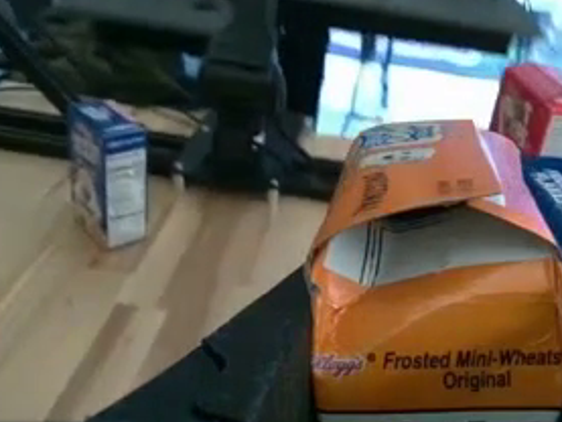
How far back from the lens is the spot at 218,414? Answer in a sentence. -> The distance between the camera and the spot at 218,414 comes out to 6.2 cm.
what is distance of the spot at 396,360 to the camera
Answer in a sentence. -> The spot at 396,360 appears at a camera distance of 8.1 cm.
What's the distance to the spot at 100,143 from the camera position? Answer in a sentence. -> Looking through the camera, the spot at 100,143 is about 59.4 cm away.
what is distance of the spot at 250,185 to the camera
Answer in a sentence. -> The distance from the camera to the spot at 250,185 is 74.9 cm.
I'm wondering how far the spot at 100,143 is from the spot at 550,358. Answer in a sentence. -> From the spot at 550,358 to the spot at 100,143 it is 55.3 cm.
